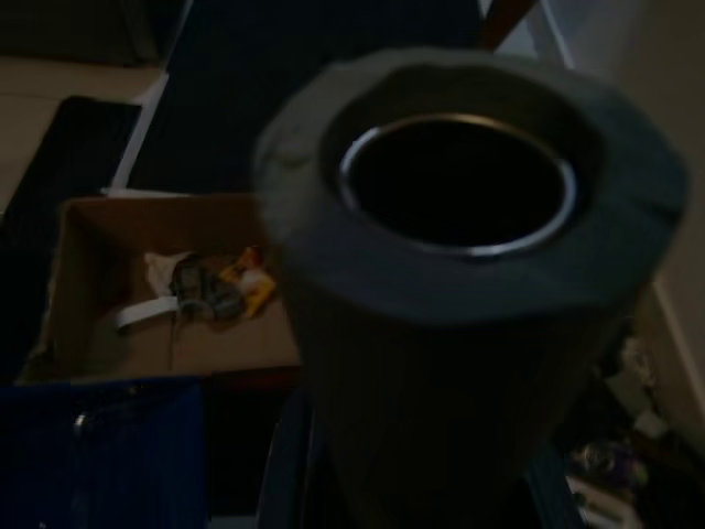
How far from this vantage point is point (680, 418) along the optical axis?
0.780 meters

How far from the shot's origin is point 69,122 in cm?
100.7

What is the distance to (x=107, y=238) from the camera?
766 mm

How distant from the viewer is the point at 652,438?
2.492 ft

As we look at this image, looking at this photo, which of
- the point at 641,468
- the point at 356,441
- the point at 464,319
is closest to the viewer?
the point at 464,319

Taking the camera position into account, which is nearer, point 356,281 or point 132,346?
point 356,281

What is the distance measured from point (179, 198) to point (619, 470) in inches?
32.72

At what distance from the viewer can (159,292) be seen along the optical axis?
0.789 m

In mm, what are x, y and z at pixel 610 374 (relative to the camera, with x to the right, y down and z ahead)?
(490, 215, 838)

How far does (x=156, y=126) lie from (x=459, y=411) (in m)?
1.139

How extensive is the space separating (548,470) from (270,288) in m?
0.761

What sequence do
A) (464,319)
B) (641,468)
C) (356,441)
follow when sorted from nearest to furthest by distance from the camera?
1. (464,319)
2. (356,441)
3. (641,468)

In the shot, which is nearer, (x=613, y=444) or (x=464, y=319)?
(x=464, y=319)

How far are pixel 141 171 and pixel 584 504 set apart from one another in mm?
1040

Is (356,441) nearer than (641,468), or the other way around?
(356,441)

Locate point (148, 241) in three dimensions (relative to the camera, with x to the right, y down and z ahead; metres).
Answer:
(-0.361, -0.033, 0.787)

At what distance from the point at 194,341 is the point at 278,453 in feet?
2.470

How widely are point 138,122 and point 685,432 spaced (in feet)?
4.163

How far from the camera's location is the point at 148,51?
1083 millimetres

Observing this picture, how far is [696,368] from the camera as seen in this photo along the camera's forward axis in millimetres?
768

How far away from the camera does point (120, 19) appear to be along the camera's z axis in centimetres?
101.1

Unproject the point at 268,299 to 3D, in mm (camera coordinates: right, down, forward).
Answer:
(-153, 70, 814)

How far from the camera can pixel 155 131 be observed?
1.022 metres
